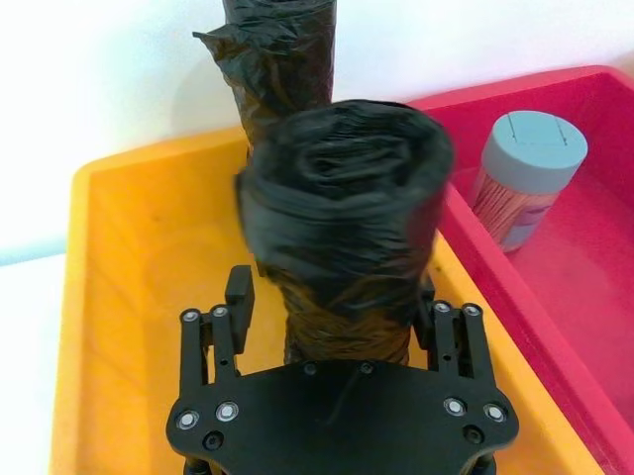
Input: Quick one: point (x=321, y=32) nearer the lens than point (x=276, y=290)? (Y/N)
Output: Y.
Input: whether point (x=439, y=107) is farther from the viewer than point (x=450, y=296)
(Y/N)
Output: Y.
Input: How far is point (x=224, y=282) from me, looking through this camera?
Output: ~261mm.
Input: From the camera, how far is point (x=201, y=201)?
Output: ~270mm.
